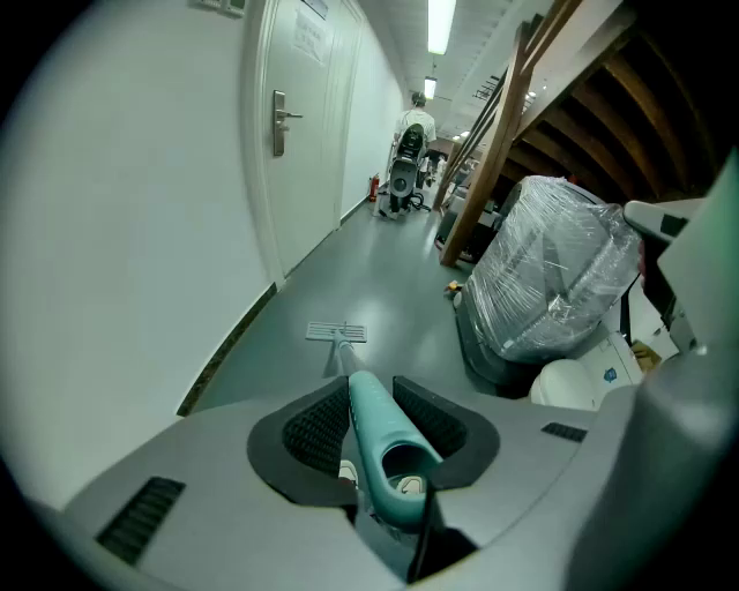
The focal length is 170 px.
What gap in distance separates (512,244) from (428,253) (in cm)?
129.8

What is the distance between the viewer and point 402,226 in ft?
8.594

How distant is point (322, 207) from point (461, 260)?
185.3 cm

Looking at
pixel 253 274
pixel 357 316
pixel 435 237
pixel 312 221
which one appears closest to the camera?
pixel 253 274

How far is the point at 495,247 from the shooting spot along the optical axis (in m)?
1.054

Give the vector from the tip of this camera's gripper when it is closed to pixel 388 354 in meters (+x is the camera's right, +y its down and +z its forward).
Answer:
(0.124, 0.357, 1.007)

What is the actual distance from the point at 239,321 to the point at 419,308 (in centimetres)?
136.4

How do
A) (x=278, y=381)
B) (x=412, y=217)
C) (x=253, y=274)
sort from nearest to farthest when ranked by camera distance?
(x=278, y=381), (x=253, y=274), (x=412, y=217)

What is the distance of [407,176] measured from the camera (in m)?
2.322

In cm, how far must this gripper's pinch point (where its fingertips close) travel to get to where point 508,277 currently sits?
113.0

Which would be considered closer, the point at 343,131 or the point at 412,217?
the point at 343,131

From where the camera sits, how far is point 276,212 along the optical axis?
3.441 ft

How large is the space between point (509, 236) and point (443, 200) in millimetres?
3330

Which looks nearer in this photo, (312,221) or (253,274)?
(253,274)

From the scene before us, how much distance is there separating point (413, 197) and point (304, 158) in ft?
10.111

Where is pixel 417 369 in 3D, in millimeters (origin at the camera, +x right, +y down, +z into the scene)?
(320, 504, 1070)

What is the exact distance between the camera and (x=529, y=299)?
2.364 feet

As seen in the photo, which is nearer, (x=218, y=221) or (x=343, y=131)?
(x=218, y=221)

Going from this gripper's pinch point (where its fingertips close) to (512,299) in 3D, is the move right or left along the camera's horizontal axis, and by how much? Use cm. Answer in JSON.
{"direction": "right", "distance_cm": 80.1}

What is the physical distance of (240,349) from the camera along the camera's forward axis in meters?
0.951

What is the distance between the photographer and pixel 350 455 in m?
0.673

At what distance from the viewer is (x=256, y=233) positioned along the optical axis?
37.12 inches

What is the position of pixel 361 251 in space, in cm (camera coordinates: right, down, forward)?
(-7.5, -47.5, 193.0)

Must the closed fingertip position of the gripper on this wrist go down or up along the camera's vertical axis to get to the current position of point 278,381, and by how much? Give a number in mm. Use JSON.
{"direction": "down", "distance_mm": 457}

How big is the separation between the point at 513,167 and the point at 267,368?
9.502 feet

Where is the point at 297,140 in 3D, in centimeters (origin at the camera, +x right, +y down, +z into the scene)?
(-48.2, -103.9, 91.0)

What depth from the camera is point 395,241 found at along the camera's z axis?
222.4cm
